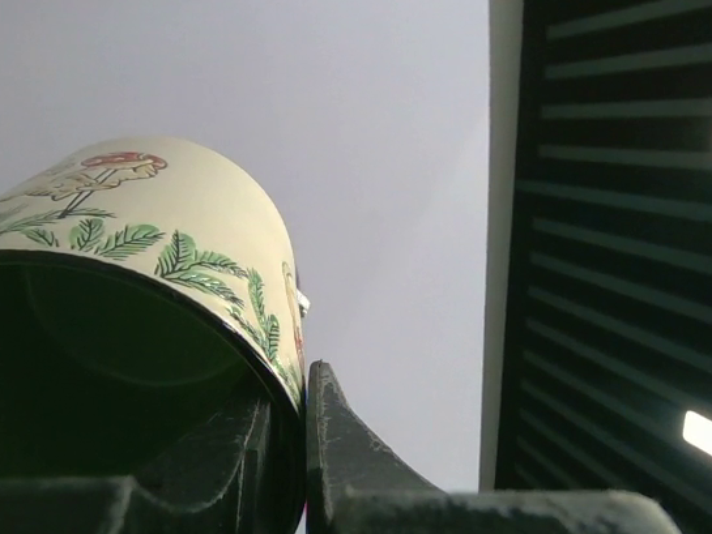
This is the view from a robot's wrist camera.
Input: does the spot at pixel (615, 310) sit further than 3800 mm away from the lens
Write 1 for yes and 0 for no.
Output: 0
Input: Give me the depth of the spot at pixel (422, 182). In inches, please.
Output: 30.9 in
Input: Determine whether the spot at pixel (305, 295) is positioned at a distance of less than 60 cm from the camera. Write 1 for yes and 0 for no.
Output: 0
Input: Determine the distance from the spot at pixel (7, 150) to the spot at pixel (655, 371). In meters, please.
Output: 2.055 m
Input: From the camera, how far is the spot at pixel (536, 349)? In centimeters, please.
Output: 252.1 cm
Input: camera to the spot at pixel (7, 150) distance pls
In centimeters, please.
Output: 60.2 cm
